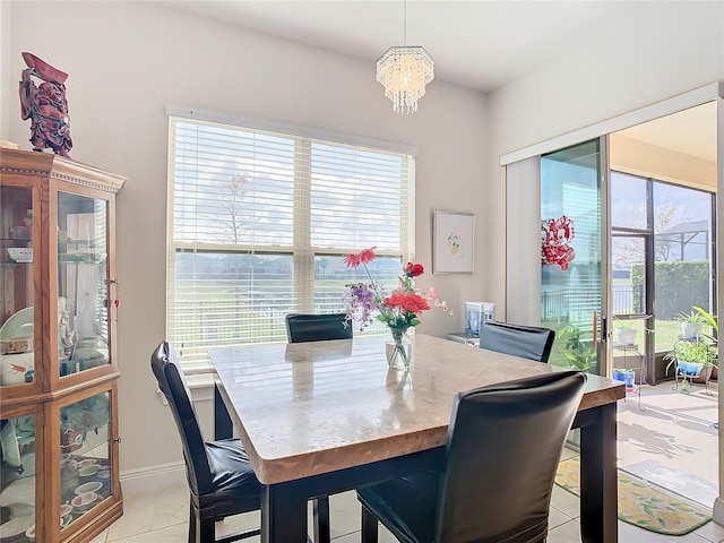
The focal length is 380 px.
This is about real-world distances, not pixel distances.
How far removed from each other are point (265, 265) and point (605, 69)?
9.20ft

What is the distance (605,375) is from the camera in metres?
2.86

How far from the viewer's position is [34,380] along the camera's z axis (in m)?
1.74

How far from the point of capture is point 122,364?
7.87ft

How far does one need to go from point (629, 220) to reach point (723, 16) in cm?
272

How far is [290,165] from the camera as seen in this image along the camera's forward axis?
290 centimetres

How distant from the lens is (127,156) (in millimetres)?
2420

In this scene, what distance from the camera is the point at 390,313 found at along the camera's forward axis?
1612 millimetres

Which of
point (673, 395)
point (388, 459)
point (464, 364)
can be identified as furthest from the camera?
point (673, 395)

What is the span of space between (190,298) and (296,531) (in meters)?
2.01

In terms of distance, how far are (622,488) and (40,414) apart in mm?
3277

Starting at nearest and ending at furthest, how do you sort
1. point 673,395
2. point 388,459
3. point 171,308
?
point 388,459
point 171,308
point 673,395

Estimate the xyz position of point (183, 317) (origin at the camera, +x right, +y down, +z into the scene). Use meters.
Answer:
(-1.19, 0.31, 2.57)

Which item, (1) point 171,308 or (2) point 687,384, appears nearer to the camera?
(1) point 171,308

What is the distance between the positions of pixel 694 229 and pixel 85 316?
587 centimetres

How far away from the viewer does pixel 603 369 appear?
284 centimetres

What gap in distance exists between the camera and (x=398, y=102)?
2129 millimetres

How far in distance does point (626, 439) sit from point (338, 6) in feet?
12.9

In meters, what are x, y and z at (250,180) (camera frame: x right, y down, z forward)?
(-0.80, -0.66, 2.77)

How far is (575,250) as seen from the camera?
309 centimetres

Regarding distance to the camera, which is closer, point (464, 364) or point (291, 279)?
point (464, 364)

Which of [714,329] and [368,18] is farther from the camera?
[714,329]

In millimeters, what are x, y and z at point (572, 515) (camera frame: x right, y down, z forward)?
(1181, 1365, 2150)
